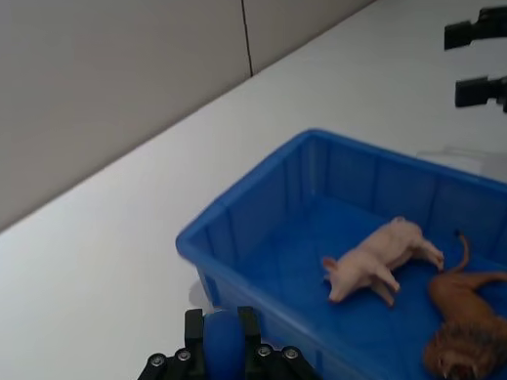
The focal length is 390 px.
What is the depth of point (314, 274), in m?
0.328
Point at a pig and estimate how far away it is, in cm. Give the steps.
Pixel: (397, 242)
Edge pixels: (328, 298), (428, 242)
Size in the image = sqrt((428 - 328)**2 + (298 - 242)**2) = 115 px
Physical size ~ 8.9 cm
Distance = focal length * physical size / size in the image = 390 * 8.9 / 115 = 30.2 cm
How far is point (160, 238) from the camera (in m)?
0.399
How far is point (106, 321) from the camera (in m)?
0.331
